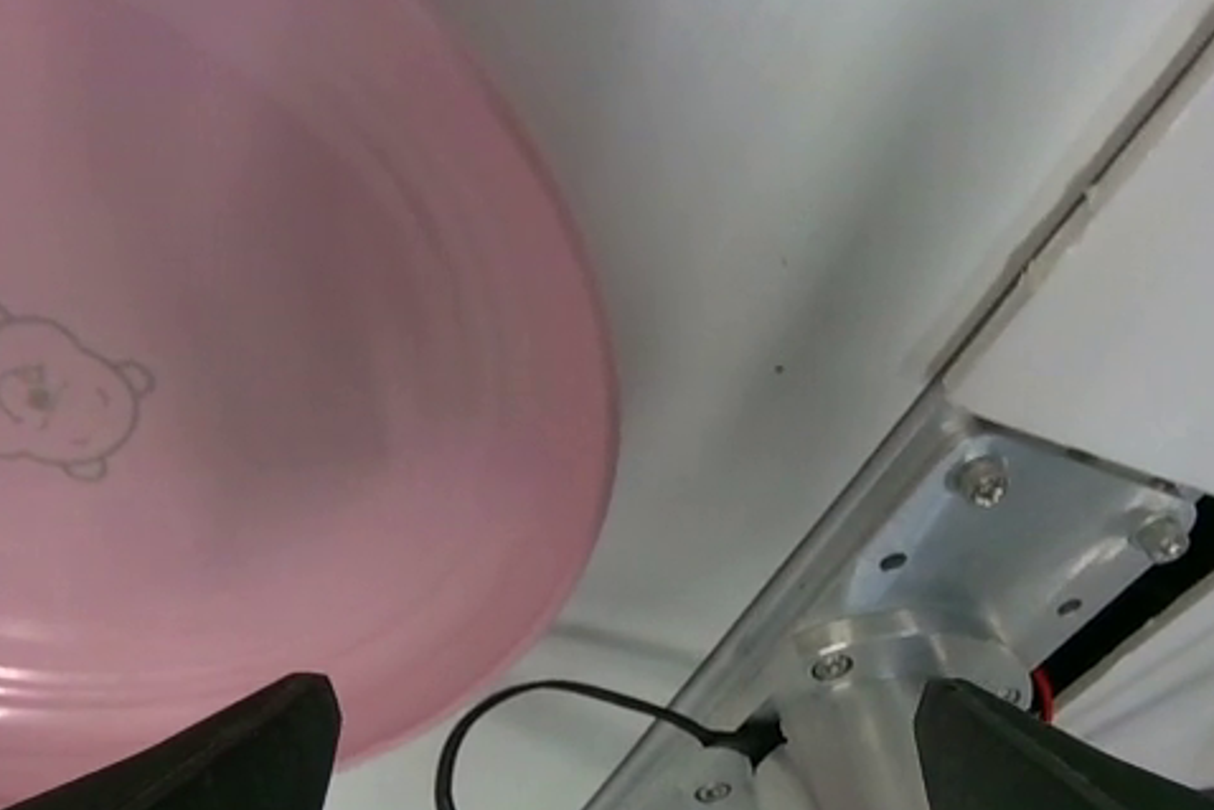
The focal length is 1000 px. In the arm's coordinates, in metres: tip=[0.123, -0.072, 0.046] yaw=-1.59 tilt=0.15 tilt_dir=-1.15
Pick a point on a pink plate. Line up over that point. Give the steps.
Pink plate: at (206, 392)
Spot straight below the gripper: (582, 493)
Gap right in the image ≈ -0.063 m
Gap up in the image ≈ 0.018 m
Image right, in the arm's axes = (cos(yaw), sin(yaw)) = (cos(-1.59), sin(-1.59)) = (-0.019, -1.000)
Image up, in the arm's axes = (-sin(yaw), cos(yaw)) = (1.000, -0.019)
Move = gap right · image right + gap up · image up = -0.063 · (-0.019, -1.000) + 0.018 · (1.000, -0.019) = (0.019, 0.063) m
New position = tip + move = (0.123, -0.072) + (0.019, 0.063) = (0.142, -0.009) m
Distance to move = √(0.019² + 0.063²) = 0.066 m
Lined up before the move (within 0.02 m)? 0.066 ≥ 0.02, so no
